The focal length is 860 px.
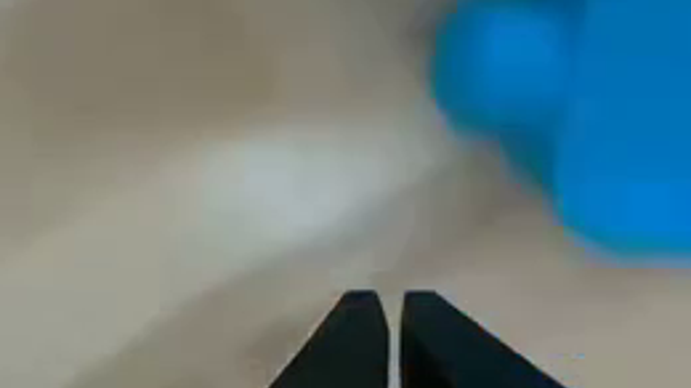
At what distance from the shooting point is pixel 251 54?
17.9 centimetres

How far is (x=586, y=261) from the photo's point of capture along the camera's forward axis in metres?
0.20

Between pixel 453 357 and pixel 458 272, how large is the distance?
0.12m

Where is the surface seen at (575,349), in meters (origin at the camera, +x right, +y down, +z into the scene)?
(0.055, 0.037, 0.210)

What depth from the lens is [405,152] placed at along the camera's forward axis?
190mm

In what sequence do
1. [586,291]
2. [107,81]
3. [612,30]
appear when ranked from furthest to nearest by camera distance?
[586,291]
[107,81]
[612,30]

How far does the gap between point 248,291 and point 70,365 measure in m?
0.04

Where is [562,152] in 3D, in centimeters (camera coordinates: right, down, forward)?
(4.0, -0.8, 16.2)

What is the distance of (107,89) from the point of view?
0.583 ft

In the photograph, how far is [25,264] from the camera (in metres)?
0.19

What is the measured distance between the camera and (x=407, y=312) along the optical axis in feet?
0.32

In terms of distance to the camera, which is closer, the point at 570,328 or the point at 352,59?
the point at 352,59

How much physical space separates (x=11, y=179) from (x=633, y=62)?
12.6 centimetres

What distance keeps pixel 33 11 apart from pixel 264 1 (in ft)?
0.15

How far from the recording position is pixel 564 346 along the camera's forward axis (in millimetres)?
209

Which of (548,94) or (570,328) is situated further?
(570,328)

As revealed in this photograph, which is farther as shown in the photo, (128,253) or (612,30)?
(128,253)

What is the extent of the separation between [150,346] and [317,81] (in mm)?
71

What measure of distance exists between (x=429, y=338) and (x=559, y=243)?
120 mm

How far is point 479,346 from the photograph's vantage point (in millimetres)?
88

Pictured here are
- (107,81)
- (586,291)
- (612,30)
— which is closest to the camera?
(612,30)

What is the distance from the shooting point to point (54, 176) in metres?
0.18

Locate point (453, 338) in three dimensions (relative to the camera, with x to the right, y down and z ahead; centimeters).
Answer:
(1.1, 1.5, 8.9)
